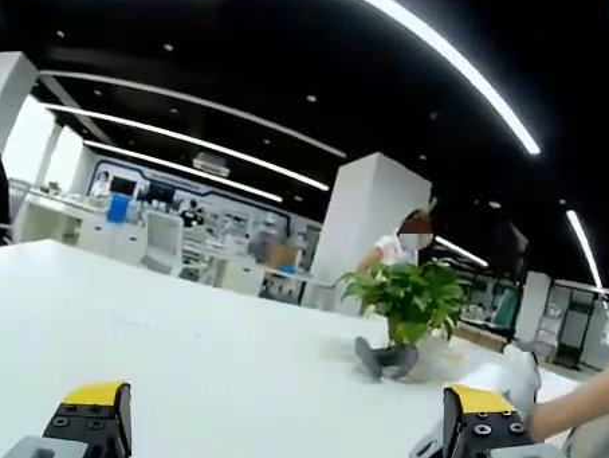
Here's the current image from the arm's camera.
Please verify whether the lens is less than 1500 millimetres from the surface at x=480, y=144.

No

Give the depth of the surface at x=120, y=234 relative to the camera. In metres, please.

Depth: 2.148 metres.

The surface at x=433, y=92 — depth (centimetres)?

It's 206.3 centimetres away.

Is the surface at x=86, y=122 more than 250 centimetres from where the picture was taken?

Yes

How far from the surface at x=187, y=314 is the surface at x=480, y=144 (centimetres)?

Roughly 301.4 centimetres in a straight line.

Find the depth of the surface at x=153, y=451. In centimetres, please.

18.4 centimetres from the camera.

